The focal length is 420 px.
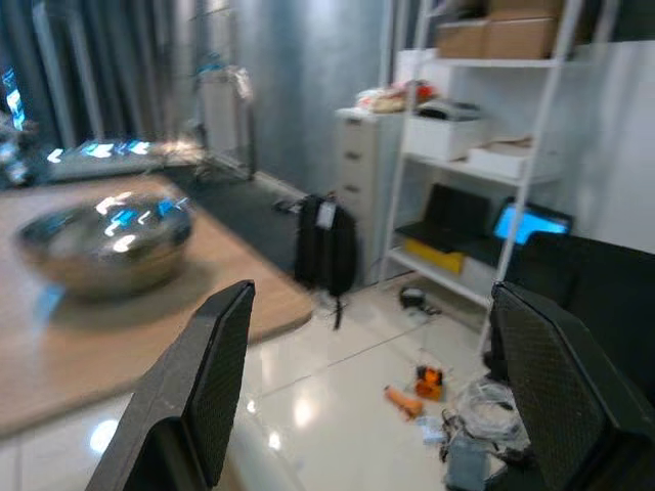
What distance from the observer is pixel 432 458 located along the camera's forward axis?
103.1cm

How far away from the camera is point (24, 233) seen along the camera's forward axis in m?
0.414

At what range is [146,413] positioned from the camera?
2.55 inches

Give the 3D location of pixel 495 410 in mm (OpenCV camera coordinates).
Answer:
(474, 483, 1152)

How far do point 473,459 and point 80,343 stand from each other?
95.3cm

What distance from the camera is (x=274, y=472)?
1000 millimetres

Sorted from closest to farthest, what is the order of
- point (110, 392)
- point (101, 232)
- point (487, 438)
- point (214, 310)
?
point (214, 310), point (110, 392), point (101, 232), point (487, 438)

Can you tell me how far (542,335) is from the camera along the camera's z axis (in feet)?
0.272

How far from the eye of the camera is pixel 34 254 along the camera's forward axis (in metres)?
0.399

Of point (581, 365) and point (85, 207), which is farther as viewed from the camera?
point (85, 207)

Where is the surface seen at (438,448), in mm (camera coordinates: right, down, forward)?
(286, 539, 1053)

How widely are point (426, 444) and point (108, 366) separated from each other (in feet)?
3.184

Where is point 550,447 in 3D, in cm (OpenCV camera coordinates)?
(4.3, 4.0, 7.8)

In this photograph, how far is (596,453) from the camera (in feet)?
0.217

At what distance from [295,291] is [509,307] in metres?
0.334

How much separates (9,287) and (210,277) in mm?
211

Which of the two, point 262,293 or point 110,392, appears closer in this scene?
point 110,392

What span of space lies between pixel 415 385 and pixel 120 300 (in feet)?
3.484

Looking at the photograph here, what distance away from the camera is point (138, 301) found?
398 mm

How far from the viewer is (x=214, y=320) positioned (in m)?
0.084

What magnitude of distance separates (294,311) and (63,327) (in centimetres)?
20.4

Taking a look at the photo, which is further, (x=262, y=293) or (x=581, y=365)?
(x=262, y=293)

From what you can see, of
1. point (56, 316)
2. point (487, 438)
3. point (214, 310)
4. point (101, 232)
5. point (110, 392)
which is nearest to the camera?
point (214, 310)
